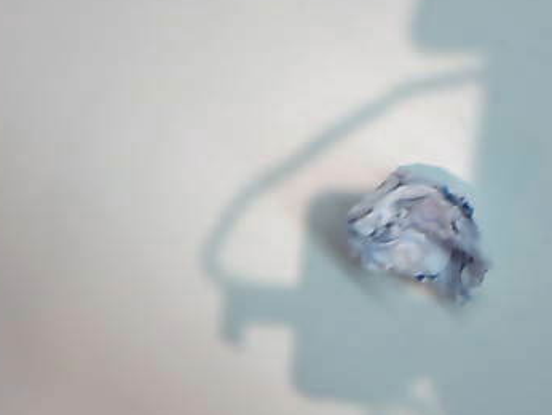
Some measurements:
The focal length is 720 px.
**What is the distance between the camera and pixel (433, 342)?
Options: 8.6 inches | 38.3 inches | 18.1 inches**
8.6 inches

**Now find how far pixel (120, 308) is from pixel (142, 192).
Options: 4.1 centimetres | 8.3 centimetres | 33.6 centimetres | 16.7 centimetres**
4.1 centimetres

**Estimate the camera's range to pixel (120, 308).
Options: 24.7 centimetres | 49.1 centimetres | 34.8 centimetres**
24.7 centimetres

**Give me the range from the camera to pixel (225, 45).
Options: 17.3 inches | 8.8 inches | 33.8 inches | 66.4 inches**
8.8 inches

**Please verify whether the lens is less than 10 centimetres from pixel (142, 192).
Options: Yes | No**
No

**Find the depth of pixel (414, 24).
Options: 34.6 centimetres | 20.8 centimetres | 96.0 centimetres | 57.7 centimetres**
20.8 centimetres

